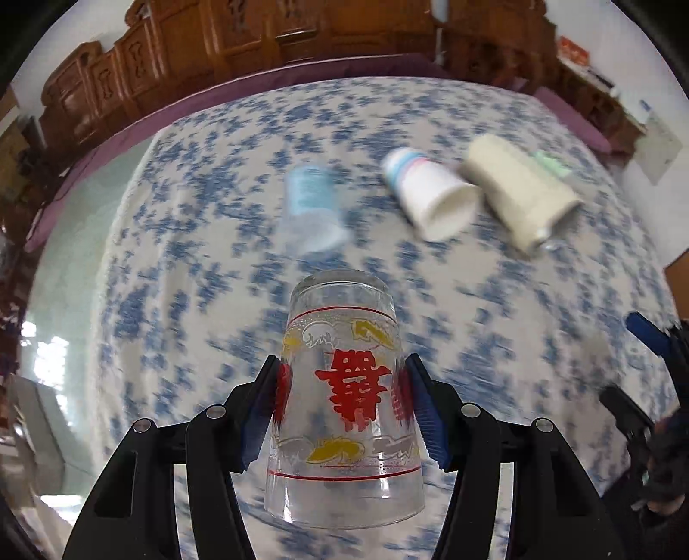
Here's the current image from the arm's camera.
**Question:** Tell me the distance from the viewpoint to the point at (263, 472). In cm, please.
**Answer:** Roughly 17.2 cm

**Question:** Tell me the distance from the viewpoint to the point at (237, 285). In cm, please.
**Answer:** Roughly 24.0 cm

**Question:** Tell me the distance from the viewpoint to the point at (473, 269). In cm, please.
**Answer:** Roughly 23.6 cm

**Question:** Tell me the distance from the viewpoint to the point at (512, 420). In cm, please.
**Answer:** Roughly 17.7 cm

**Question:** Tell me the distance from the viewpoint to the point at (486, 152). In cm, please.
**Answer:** Roughly 22.6 cm

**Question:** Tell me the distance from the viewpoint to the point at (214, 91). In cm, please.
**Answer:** Roughly 72.1 cm

